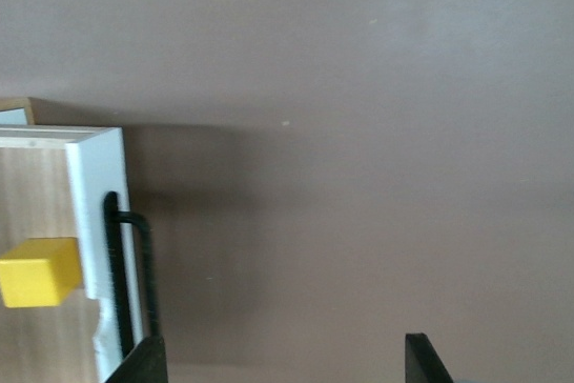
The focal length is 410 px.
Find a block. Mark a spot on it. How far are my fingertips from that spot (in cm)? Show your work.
Where the fingertips would meet: at (286, 341), depth ≈ 16.4 cm
Block: at (37, 270), depth ≈ 37.7 cm
Forward = object depth - fingertip depth = 37.7 - 16.4 = 21.3 cm
Right of the fingertips ≈ -24.7 cm
Down from the fingertips ≈ 1.3 cm
Distance = √(forward² + right² + down²) = √(21.3² + (-24.7)² + 1.3²) = 32.6 cm
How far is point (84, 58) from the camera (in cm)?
47.9
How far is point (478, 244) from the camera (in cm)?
53.6
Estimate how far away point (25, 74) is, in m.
0.485
